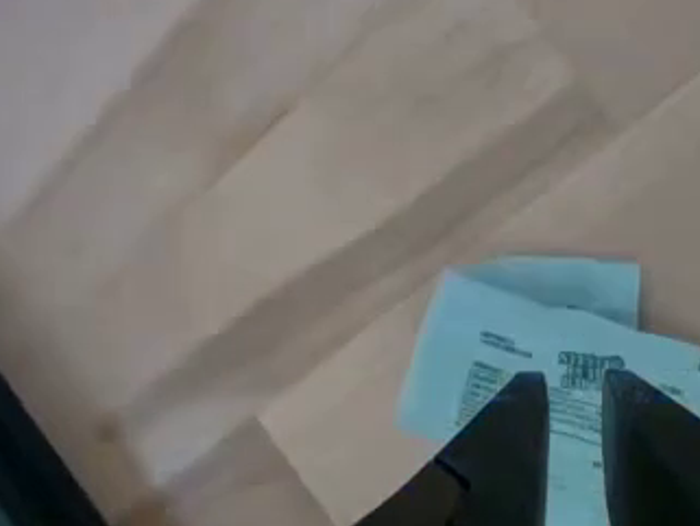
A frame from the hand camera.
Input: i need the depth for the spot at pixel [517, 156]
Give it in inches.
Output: 5 in.
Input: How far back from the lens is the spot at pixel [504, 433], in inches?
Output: 3 in.
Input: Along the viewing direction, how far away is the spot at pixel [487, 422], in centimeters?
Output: 8 cm.
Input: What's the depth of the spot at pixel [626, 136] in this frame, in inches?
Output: 5 in.
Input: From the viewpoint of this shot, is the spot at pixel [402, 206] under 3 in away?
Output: No.
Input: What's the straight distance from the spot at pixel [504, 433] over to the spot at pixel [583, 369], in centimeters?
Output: 6 cm.
